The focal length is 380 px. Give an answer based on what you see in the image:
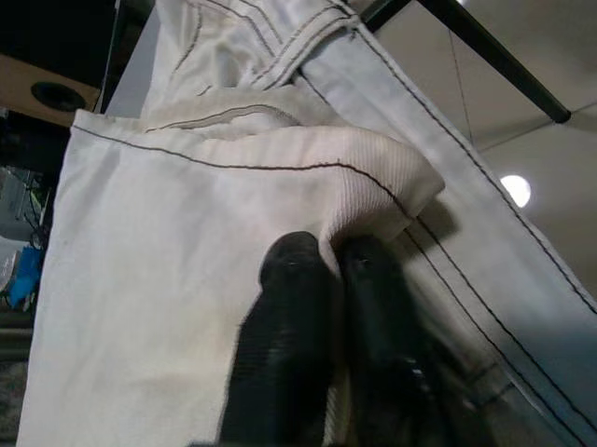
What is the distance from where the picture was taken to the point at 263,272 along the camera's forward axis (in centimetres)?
8.1

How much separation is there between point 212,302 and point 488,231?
7.9 cm

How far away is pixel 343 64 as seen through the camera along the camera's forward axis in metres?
0.128

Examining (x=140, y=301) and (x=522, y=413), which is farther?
(x=140, y=301)

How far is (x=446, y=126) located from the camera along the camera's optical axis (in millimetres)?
107

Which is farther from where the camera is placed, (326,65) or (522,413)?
(326,65)

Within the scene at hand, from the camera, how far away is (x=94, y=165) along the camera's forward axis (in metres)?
0.200

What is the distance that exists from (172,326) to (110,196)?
94 mm

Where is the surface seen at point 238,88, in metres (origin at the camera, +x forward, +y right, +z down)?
(0.151, -0.026, -0.055)

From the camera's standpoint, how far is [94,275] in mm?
173

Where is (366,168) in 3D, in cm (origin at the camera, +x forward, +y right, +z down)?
(8.7, 1.5, -1.3)

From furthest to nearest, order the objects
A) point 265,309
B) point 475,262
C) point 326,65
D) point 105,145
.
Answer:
1. point 105,145
2. point 326,65
3. point 475,262
4. point 265,309

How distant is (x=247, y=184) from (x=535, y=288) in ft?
0.279

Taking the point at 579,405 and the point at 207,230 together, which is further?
the point at 207,230

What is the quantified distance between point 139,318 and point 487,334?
0.113m

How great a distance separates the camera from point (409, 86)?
11.5 centimetres

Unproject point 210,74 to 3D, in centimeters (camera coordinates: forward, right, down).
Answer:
(16.7, -4.1, -6.7)

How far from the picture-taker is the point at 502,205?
0.313 feet

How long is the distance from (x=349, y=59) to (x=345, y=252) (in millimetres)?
77

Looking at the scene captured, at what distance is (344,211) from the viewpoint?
8.4cm

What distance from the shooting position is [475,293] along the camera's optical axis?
0.092m

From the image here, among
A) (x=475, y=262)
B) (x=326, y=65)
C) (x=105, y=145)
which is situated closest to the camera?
(x=475, y=262)

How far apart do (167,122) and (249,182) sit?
0.250ft
